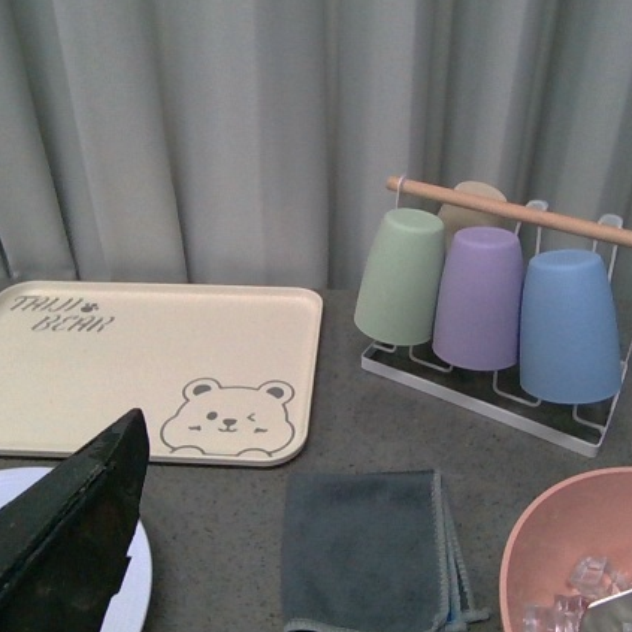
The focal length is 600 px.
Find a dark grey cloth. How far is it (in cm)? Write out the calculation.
Location: (372, 567)
Opposite edges: (283, 559), (461, 555)
Span in the image = √((461 - 283)² + (559 - 555)²) = 178 px
Actual span ≈ 12.2 cm
Distance = focal length · actual span / span in the image = 600 · 12.2 / 178 = 41.1 cm
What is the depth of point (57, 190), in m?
0.714
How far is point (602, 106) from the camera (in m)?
0.630
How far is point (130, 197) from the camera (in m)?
0.686
